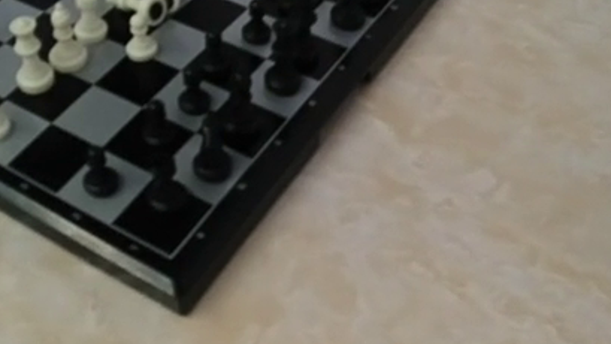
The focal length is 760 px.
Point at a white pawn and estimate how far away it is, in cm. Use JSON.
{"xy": [69, 56], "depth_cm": 37.5}
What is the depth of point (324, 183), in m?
0.364
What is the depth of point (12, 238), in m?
0.328
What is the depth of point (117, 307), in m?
0.311
